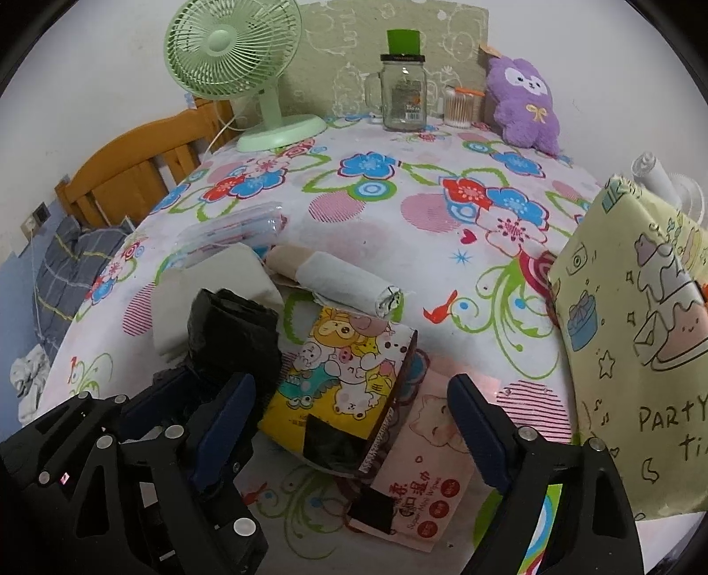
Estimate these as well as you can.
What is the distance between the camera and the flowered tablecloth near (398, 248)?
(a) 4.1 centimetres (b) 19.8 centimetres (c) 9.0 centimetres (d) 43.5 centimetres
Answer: (b)
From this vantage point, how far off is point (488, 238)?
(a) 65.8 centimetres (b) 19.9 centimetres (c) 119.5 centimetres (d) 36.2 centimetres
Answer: (b)
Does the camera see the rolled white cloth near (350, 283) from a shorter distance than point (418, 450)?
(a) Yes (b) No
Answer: (b)
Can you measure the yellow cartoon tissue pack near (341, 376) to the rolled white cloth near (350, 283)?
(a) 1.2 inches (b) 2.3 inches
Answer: (b)
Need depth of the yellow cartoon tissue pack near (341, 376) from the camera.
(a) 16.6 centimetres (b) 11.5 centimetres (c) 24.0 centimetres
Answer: (b)
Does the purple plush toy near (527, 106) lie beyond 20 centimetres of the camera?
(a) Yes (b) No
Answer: (a)
